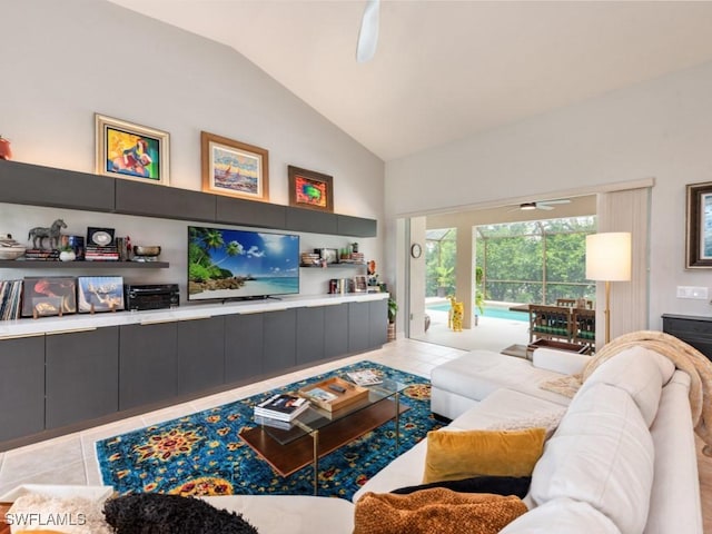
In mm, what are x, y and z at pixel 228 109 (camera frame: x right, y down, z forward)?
(-1465, -1810, 3652)

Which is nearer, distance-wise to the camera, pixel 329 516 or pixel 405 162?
pixel 329 516

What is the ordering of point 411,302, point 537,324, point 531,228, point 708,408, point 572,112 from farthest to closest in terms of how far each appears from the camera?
point 531,228
point 411,302
point 537,324
point 572,112
point 708,408

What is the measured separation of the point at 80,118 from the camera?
9.07ft

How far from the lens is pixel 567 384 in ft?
7.48

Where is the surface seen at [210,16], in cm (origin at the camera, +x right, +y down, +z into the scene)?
(-145, -251, 318)

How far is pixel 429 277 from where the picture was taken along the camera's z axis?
8930 mm

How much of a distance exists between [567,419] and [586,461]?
0.34 m

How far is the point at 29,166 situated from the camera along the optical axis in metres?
2.33

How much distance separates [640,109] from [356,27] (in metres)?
2.86

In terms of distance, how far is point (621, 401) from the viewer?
1.06 metres

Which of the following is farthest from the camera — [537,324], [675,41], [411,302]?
[411,302]

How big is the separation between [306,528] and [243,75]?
4.32m

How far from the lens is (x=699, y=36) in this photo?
2582 mm

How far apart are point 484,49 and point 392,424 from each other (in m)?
3.53

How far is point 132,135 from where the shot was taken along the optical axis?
9.83 feet

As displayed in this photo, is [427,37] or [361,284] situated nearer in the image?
[427,37]

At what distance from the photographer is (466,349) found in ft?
15.7

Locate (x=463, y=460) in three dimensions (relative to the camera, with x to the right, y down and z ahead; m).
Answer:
(0.36, 0.65, 1.07)

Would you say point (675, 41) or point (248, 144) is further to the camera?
point (248, 144)

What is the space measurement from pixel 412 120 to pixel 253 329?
3.37 m

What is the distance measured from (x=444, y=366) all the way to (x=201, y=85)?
3782 mm

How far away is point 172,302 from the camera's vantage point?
3.03 metres
